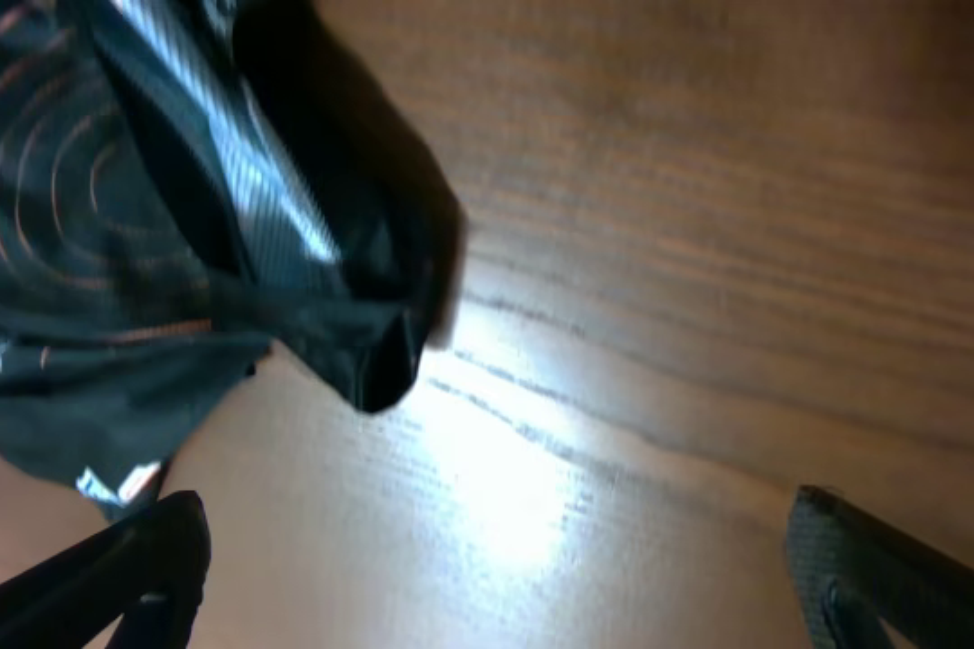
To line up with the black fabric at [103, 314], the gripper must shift left.
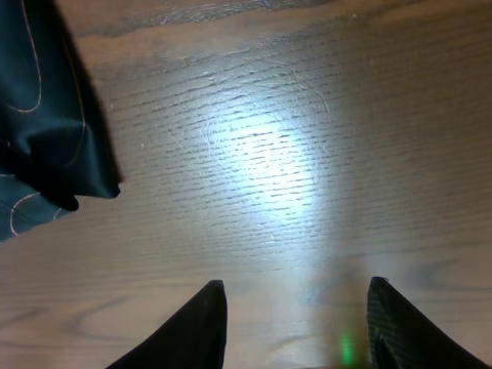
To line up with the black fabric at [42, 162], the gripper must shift left.
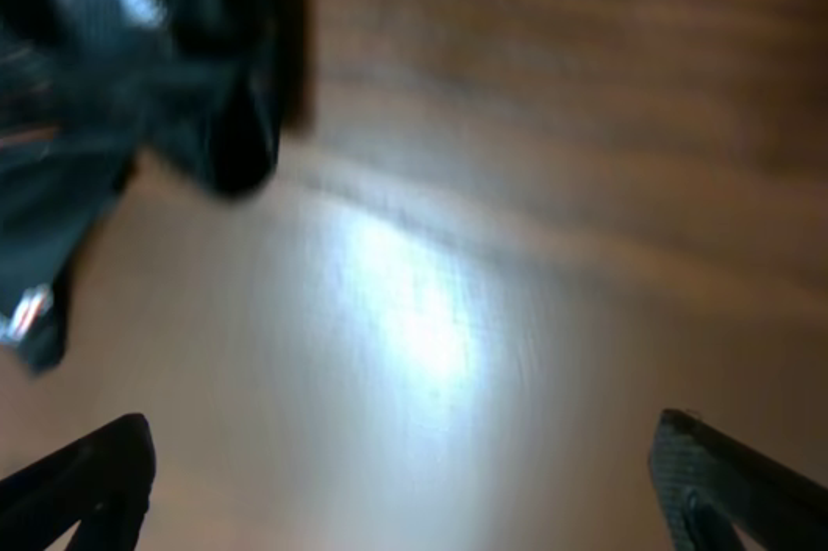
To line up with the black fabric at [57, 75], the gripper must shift left.
